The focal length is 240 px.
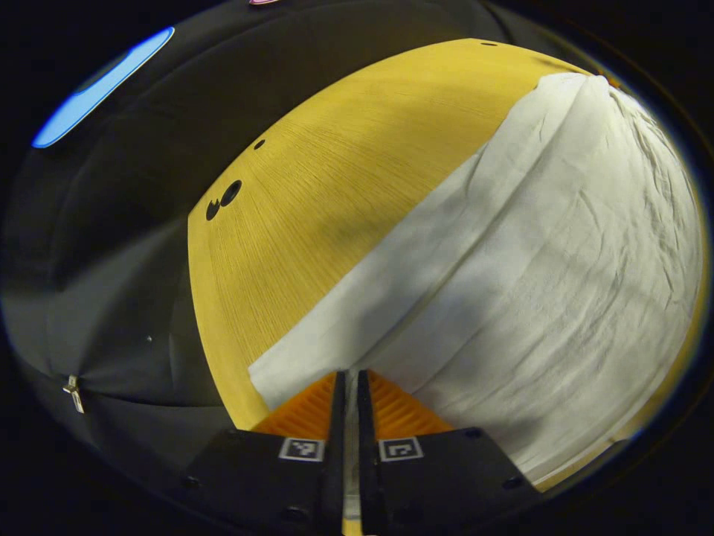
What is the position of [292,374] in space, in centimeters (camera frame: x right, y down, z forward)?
(-4.7, 8.8, 15.3)

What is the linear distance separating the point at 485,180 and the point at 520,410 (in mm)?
159

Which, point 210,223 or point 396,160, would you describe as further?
point 210,223

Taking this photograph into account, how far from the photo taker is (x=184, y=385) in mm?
344

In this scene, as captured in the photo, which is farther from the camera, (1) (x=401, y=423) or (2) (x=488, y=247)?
(2) (x=488, y=247)

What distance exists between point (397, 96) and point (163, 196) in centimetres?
43.7

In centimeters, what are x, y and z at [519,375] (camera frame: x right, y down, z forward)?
(8.3, 6.1, 8.8)

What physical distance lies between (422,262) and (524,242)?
64 millimetres

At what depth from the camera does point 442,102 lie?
0.607ft

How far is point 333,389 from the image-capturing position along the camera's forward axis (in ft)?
0.36

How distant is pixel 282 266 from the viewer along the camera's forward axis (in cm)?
20.3

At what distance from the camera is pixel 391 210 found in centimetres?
16.8

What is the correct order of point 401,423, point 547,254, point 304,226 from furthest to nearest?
point 304,226, point 547,254, point 401,423

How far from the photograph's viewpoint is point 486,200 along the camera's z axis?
13.0 cm

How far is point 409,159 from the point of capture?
7.00 inches

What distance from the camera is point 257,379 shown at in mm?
168

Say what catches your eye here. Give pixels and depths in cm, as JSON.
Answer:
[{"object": "yellow wooden table", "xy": [323, 186], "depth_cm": 21.6}]

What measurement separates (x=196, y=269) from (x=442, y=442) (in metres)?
0.36
